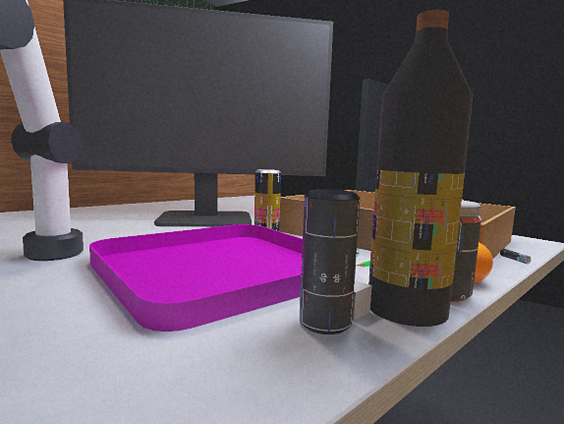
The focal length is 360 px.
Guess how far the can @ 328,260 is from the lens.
0.331 meters
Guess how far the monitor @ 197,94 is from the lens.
0.846 meters
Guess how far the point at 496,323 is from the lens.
2.325 meters
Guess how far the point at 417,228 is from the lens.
0.355 meters
